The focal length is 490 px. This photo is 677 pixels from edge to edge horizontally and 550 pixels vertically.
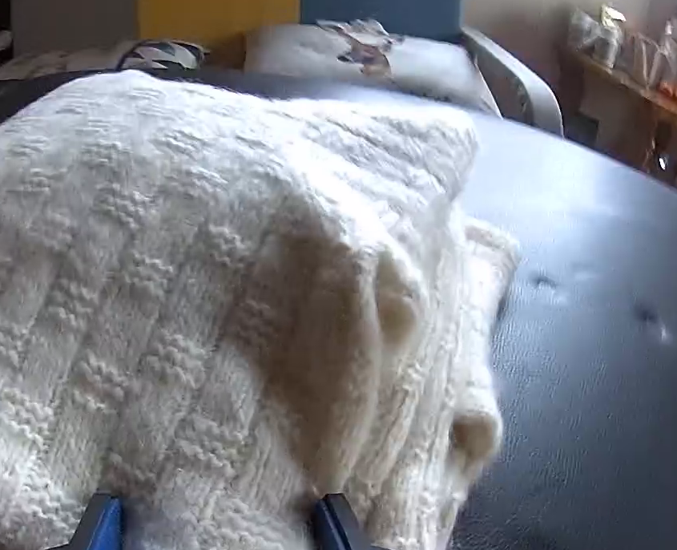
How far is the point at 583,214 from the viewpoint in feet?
1.159

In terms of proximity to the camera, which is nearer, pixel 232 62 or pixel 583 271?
pixel 583 271

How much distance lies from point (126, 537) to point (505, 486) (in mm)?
131

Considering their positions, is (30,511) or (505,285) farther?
(505,285)

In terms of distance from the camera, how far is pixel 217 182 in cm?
14.6

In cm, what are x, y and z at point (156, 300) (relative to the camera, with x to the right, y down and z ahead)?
(-4.8, 0.6, 12.5)

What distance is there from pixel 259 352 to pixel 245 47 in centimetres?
106.0

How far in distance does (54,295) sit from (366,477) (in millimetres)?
101

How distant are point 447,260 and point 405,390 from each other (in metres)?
0.060

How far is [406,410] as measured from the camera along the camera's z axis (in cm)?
12.9

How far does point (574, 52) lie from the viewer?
1215 millimetres

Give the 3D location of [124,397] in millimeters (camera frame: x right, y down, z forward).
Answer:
(-53, 30, 111)

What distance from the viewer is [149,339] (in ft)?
0.392

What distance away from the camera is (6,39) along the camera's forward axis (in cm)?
100.7

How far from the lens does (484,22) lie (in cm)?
130.5

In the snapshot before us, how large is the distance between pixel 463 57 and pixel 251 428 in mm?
1066

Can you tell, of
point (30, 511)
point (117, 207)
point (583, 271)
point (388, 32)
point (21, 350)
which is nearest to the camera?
point (30, 511)

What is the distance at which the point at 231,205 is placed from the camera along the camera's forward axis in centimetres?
14.1

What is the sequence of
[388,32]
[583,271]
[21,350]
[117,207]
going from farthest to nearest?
[388,32]
[583,271]
[117,207]
[21,350]

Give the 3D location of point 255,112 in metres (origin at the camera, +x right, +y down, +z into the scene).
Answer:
(-0.029, -0.064, 0.185)

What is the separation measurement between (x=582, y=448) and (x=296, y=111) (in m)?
0.178

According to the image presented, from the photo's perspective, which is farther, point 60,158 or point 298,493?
point 60,158

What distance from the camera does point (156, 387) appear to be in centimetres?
11.3
